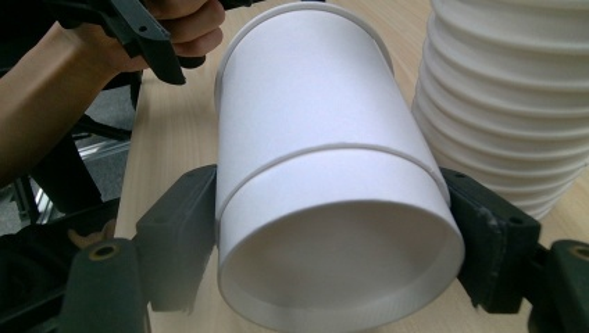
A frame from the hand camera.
- What's the depth of the surface at column 178, row 171 in this frame (m)? Round it. Digits only.
= 0.23
- What's the depth of the surface at column 40, row 232 in this frame (m)? Round it. Digits only.
= 0.31
- What's the depth of the surface at column 484, row 24 in this frame (m)? Round it. Digits only.
= 0.10
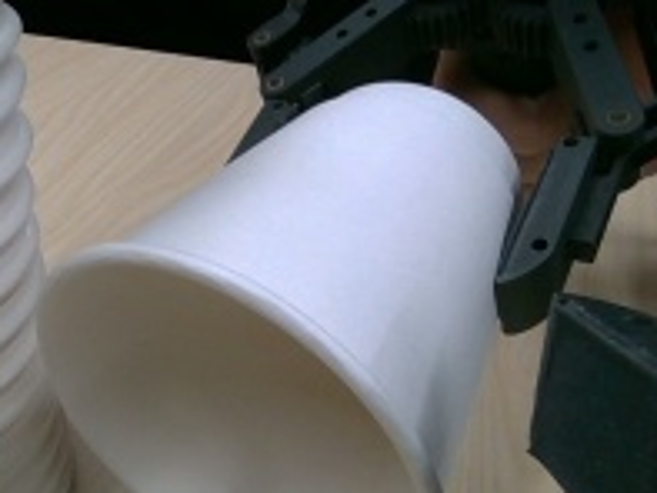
- What's the depth of the surface at column 325, row 344 in this frame (m)? Round it. Digits only.
= 0.10
- What's the depth of the surface at column 261, row 421 in this frame (m)? Round it. Digits only.
= 0.16
- What's the depth of the surface at column 488, row 21 in this frame (m)? Round it. Digits only.
= 0.21
